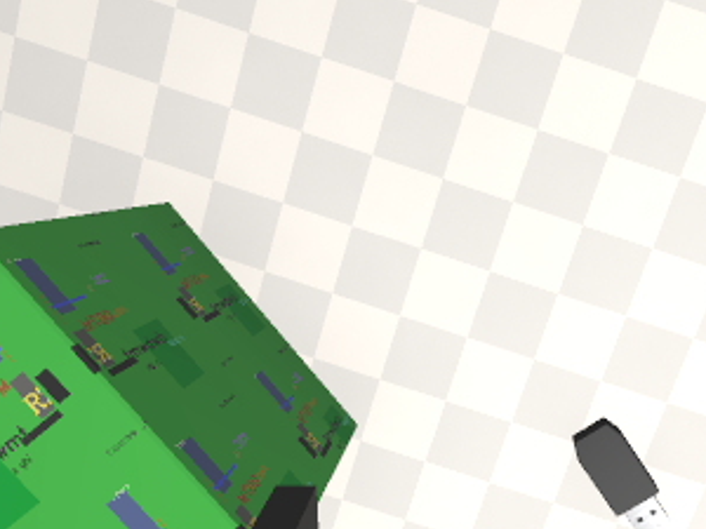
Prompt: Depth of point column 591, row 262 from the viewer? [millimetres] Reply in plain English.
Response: It's about 233 mm away.

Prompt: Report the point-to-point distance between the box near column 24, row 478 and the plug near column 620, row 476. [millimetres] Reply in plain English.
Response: It's about 175 mm.

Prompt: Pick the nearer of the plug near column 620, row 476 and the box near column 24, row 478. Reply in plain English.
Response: The closer one is the box.

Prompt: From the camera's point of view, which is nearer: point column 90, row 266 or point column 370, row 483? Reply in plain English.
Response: Point column 90, row 266 is closest.

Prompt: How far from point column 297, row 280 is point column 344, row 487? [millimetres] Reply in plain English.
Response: Approximately 77 mm.

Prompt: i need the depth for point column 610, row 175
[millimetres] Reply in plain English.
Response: About 228 mm from the camera.

